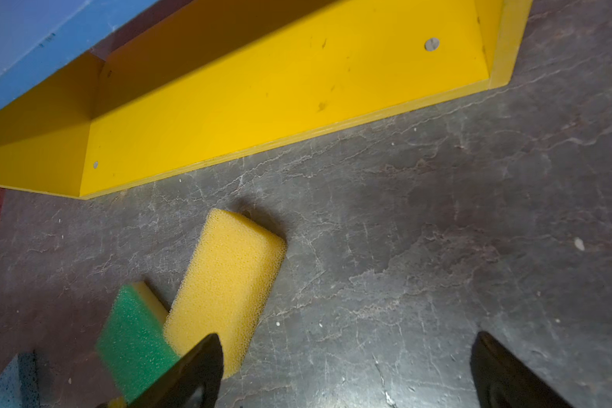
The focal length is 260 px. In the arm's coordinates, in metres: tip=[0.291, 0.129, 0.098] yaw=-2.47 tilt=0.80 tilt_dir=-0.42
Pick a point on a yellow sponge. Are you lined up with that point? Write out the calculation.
Yellow sponge: pixel (240, 253)
Spot straight below the gripper: (401, 315)
Error right in the image ≈ -0.117 m
Error up in the image ≈ 0.038 m
Image right, in the arm's axes = (cos(yaw), sin(yaw)) = (cos(-2.47), sin(-2.47)) = (-0.783, -0.622)
Image up, in the arm's axes = (-sin(yaw), cos(yaw)) = (0.622, -0.783)
Move = error right × image right + error up × image up = -0.117 × (-0.783, -0.622) + 0.038 × (0.622, -0.783) = (0.115, 0.043) m
Goal = tip + move = (0.291, 0.129) + (0.115, 0.043) = (0.406, 0.172) m
Distance to move = √(0.115² + 0.043²) = 0.123 m
Lined up (within 0.02 m)? 0.123 ≥ 0.02, so no
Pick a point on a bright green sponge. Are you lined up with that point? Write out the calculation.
Bright green sponge: pixel (136, 354)
Spot straight below the gripper: (401, 315)
Error right in the image ≈ -0.240 m
Error up in the image ≈ -0.044 m
Image right, in the arm's axes = (cos(yaw), sin(yaw)) = (cos(-2.47), sin(-2.47)) = (-0.783, -0.622)
Image up, in the arm's axes = (-sin(yaw), cos(yaw)) = (0.622, -0.783)
Move = error right × image right + error up × image up = -0.240 × (-0.783, -0.622) + (-0.044) × (0.622, -0.783) = (0.161, 0.184) m
Goal = tip + move = (0.291, 0.129) + (0.161, 0.184) = (0.452, 0.313) m
Distance to move = √(0.161² + 0.184²) = 0.244 m
Lined up (within 0.02 m)? 0.244 ≥ 0.02, so no
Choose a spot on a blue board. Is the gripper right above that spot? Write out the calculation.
Blue board: pixel (42, 16)
Spot straight below the gripper: (401, 315)
Error right in the image ≈ -0.126 m
Error up in the image ≈ 0.133 m
Image right, in the arm's axes = (cos(yaw), sin(yaw)) = (cos(-2.47), sin(-2.47)) = (-0.783, -0.622)
Image up, in the arm's axes = (-sin(yaw), cos(yaw)) = (0.622, -0.783)
Move = error right × image right + error up × image up = -0.126 × (-0.783, -0.622) + 0.133 × (0.622, -0.783) = (0.181, -0.026) m
Goal = tip + move = (0.291, 0.129) + (0.181, -0.026) = (0.472, 0.103) m
Distance to move = √(0.181² + (-0.026)²) = 0.183 m
Lined up (within 0.02 m)? 0.183 ≥ 0.02, so no
